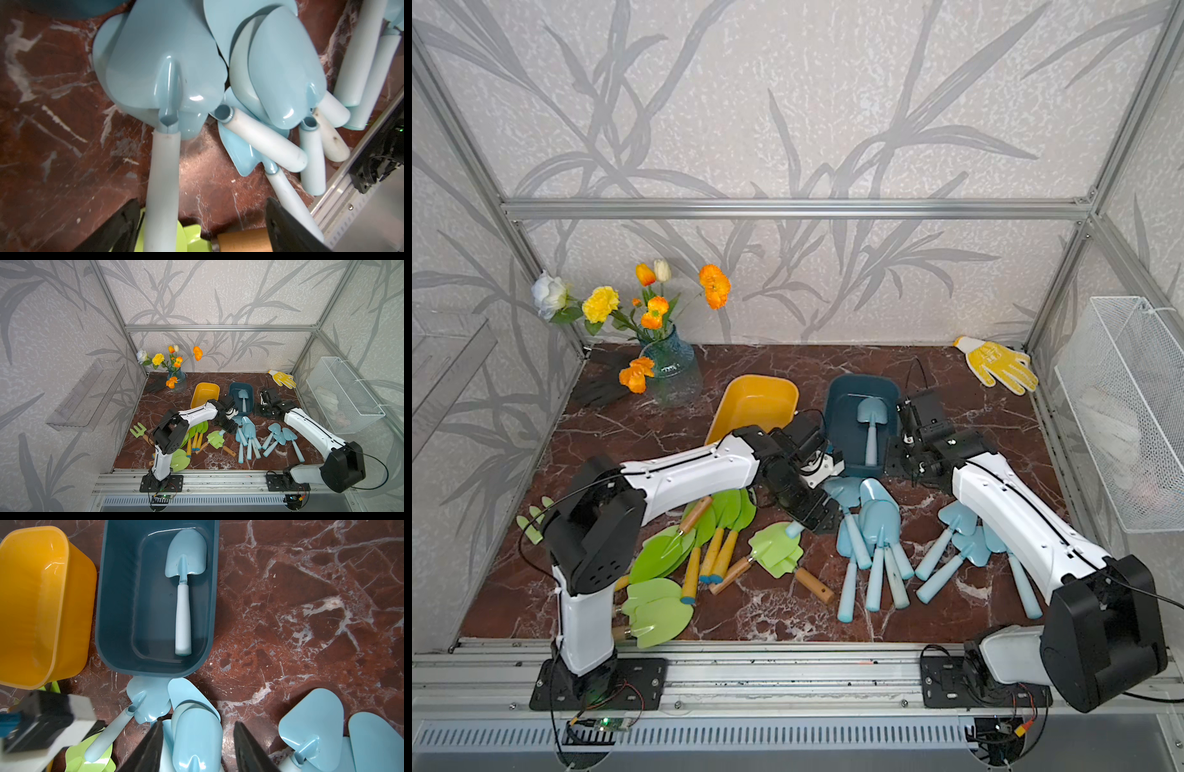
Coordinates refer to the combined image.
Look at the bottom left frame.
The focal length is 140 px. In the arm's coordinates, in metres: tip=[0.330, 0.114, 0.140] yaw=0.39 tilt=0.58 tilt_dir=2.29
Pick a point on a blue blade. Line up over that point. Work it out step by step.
Blue blade: at (196, 736)
Where the gripper would land: (216, 687)
Gap right in the picture ≈ -0.026 m
Gap up in the picture ≈ -0.060 m
Picture right, in the arm's axes = (cos(yaw), sin(yaw)) = (cos(0.39), sin(0.39)) = (0.925, 0.380)
Picture up, in the arm's axes = (-sin(yaw), cos(yaw)) = (-0.380, 0.925)
Move = gap right × picture right + gap up × picture up = -0.026 × (0.925, 0.380) + (-0.060) × (-0.380, 0.925) = (-0.001, -0.065) m
New position = tip + move = (0.330, 0.114) + (-0.001, -0.065) = (0.329, 0.049) m
Length of the move = √((-0.001)² + (-0.065)²) = 0.065 m
Lined up before the move (within 0.02 m)? 0.065 ≥ 0.02, so no
